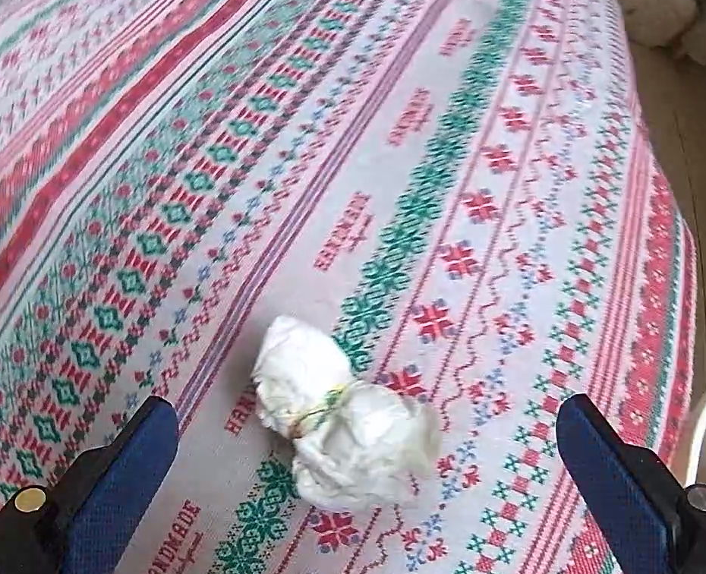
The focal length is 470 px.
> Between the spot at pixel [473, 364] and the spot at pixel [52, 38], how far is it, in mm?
approx. 322 millimetres
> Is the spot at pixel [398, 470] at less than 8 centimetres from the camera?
no
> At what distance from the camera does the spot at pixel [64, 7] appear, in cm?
approx. 25.1 centimetres
